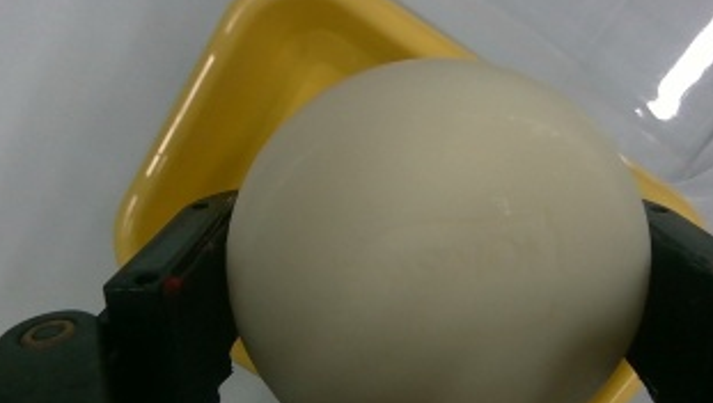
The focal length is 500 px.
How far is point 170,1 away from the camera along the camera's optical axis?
0.151m

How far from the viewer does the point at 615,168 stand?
7.5 centimetres

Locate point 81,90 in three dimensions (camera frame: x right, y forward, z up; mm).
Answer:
(-86, 159, 35)

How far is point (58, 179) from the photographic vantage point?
0.165 meters

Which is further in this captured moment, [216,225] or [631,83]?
[631,83]

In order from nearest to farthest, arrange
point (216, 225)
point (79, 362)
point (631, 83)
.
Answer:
point (79, 362), point (216, 225), point (631, 83)

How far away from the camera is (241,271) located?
0.081 meters

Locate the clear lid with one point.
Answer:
(624,37)

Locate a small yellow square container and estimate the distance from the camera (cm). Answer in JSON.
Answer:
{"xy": [223, 106], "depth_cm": 12.8}

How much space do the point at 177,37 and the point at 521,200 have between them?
0.404 ft

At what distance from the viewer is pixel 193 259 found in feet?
0.254

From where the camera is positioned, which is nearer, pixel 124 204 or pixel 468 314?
pixel 468 314

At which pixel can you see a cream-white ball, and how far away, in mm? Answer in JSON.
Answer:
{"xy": [439, 262], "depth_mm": 72}

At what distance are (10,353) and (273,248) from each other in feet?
0.117

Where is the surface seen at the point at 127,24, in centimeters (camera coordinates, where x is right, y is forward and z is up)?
(-6.9, 15.3, 5.4)

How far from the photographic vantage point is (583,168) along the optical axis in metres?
0.072

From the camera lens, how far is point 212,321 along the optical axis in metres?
0.080

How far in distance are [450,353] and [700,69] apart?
0.121 m

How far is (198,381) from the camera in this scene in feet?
0.248

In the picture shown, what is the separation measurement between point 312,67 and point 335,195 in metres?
0.080
